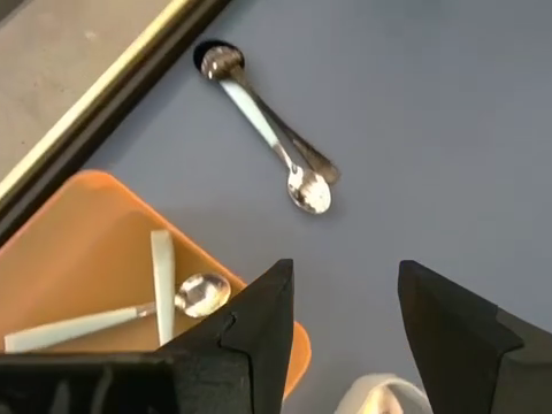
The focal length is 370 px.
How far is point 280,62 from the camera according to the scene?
336 mm

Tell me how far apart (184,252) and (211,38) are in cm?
19.2

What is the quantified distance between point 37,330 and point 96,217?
0.088 metres

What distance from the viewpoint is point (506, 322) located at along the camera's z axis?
63 millimetres

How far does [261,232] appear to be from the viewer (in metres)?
0.303

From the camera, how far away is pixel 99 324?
0.921 ft

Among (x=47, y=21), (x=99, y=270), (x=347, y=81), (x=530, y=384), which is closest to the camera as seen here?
(x=530, y=384)

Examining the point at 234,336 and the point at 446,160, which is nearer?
the point at 234,336

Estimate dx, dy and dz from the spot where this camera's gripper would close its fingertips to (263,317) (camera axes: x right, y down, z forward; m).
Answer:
(-0.024, 0.000, -0.038)

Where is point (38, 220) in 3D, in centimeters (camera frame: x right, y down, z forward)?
(-14.8, 0.8, 24.9)

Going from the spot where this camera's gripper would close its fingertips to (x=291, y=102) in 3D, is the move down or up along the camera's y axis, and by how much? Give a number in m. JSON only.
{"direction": "up", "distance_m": 0.111}

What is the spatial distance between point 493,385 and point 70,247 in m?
0.296

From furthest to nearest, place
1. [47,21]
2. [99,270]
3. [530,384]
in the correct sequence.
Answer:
[47,21]
[99,270]
[530,384]

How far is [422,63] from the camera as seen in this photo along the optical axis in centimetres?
33.4

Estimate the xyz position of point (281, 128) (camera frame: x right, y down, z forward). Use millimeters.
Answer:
(5, -67, 317)

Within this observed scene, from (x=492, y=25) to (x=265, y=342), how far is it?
0.402 m

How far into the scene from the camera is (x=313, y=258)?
29.8cm

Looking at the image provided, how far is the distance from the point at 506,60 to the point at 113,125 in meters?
0.361

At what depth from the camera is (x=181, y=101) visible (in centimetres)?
32.9

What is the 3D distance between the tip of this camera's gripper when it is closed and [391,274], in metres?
0.202

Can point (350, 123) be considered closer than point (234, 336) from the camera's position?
No

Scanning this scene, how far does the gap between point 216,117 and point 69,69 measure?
1.242 m

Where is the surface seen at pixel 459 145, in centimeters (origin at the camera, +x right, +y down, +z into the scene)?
(16.3, -5.5, 31.6)

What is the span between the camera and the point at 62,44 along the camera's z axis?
1.345m

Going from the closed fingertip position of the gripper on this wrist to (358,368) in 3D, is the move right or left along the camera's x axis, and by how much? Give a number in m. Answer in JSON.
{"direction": "right", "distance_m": 0.042}

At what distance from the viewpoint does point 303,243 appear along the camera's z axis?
30.1 centimetres

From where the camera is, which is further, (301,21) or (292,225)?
(301,21)
